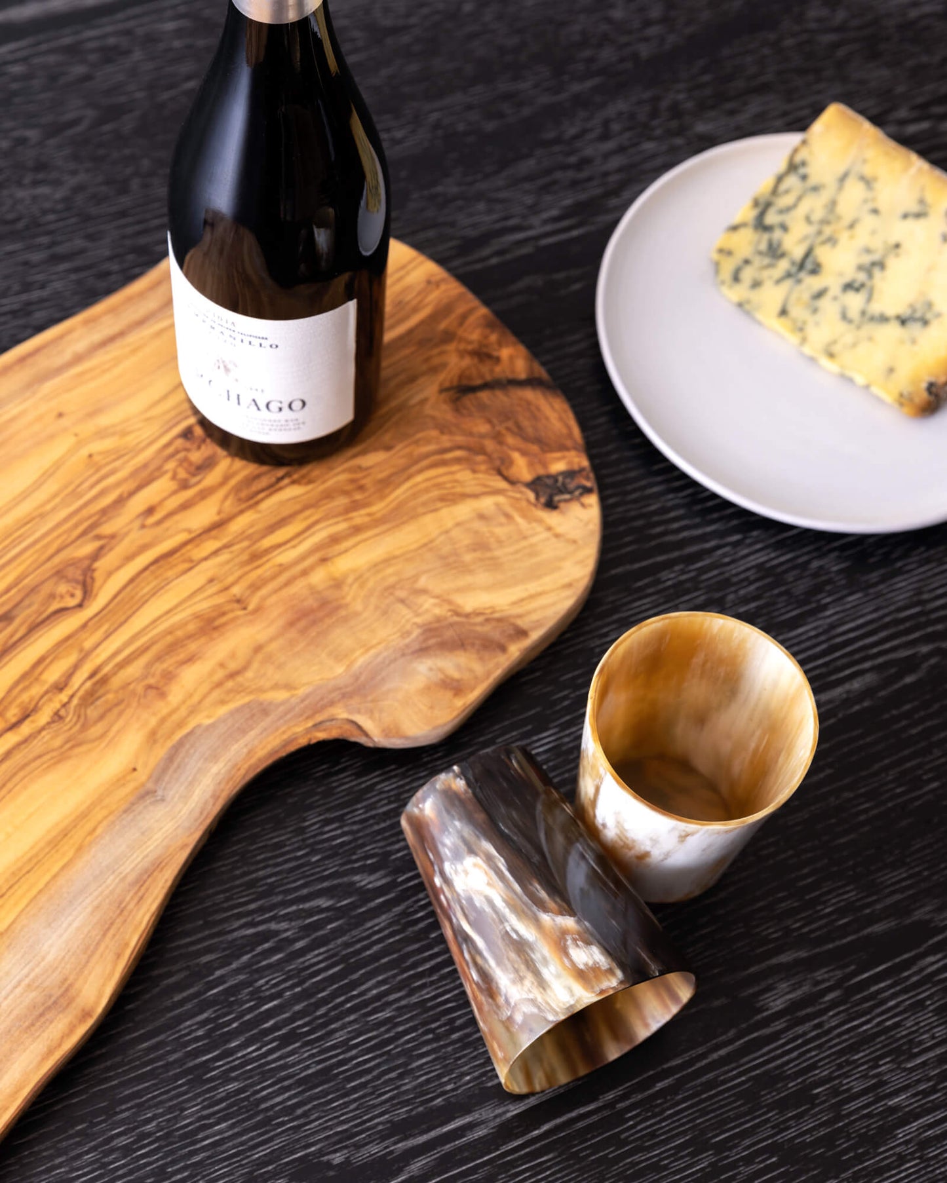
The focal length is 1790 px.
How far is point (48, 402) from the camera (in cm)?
73.6
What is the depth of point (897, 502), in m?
0.746
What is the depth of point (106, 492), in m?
0.721
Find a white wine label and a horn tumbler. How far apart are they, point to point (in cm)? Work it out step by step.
White wine label: pixel (265, 367), depth ≈ 65.3 cm
Horn tumbler: pixel (539, 923), depth ≈ 59.0 cm
Difference across the image ≈ 21.4 cm
Depth difference = 65.3 − 59.0 = 6.3 cm
Distance = √(difference across the image² + depth difference²) = √(21.4² + 6.3²) = 22.3 cm
